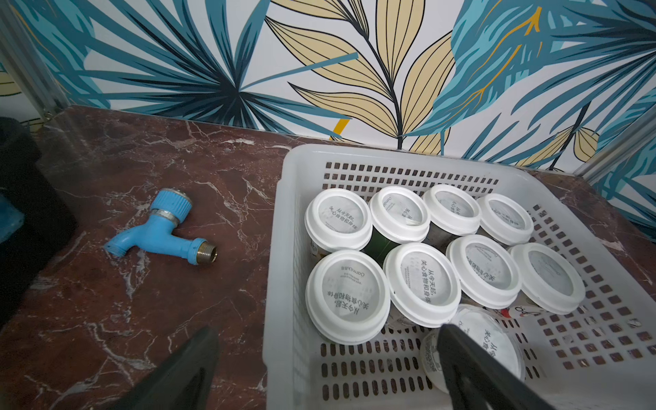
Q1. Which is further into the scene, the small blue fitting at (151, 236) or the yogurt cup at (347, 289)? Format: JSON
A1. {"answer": "small blue fitting"}

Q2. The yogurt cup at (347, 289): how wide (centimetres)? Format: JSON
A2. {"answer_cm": 6.8}

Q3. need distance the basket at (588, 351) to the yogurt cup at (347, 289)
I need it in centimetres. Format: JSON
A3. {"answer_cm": 27.1}

